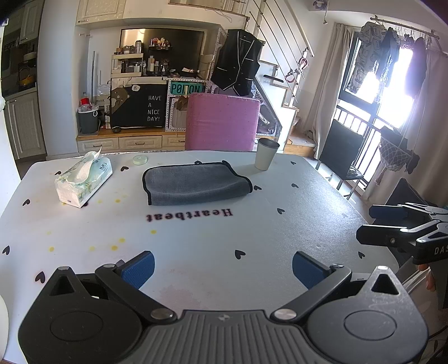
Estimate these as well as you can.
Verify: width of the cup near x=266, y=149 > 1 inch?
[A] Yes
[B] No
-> A
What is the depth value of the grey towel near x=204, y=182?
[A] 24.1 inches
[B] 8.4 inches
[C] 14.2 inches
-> A
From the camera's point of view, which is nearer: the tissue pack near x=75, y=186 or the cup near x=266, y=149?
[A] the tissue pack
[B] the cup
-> A
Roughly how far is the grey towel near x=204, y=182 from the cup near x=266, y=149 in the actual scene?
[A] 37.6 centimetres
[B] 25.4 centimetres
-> B
